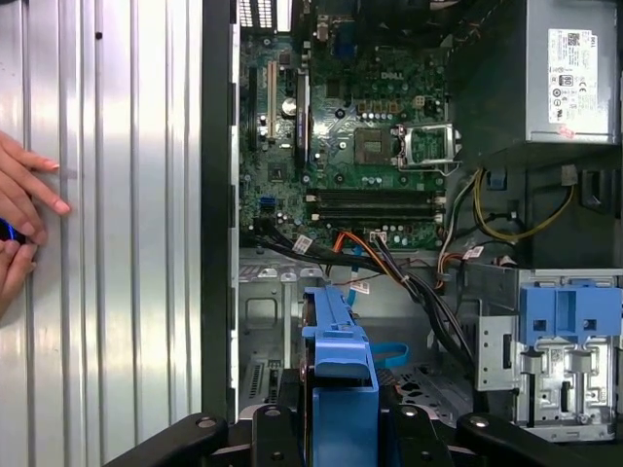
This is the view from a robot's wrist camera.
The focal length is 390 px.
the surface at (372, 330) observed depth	0.47 m.
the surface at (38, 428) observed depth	0.44 m.
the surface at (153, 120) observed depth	0.45 m.
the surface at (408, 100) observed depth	0.45 m.
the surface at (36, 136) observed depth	0.44 m.
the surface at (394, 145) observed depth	0.45 m.
